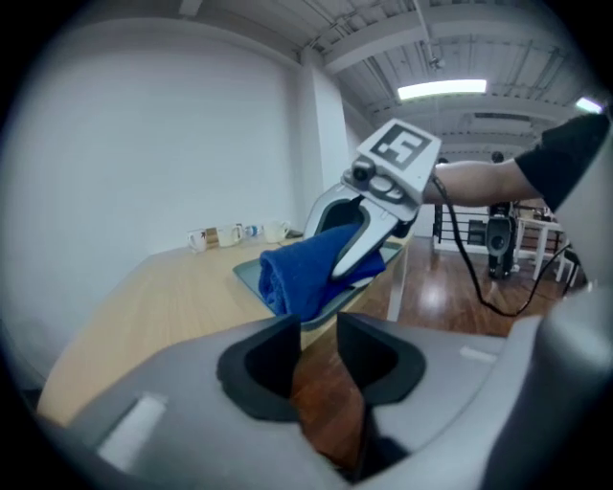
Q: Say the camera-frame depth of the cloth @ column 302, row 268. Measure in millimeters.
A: Depth: 122 mm.
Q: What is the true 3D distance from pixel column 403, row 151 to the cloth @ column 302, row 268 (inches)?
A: My estimate is 6.1 in.
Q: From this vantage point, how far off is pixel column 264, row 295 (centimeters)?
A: Estimated at 14.2 cm.
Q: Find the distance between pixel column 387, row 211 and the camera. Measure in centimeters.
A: Close to 14.6 cm.
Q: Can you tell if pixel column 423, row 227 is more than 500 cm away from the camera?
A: No
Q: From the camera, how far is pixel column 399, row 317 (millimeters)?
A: I'd estimate 903 mm.
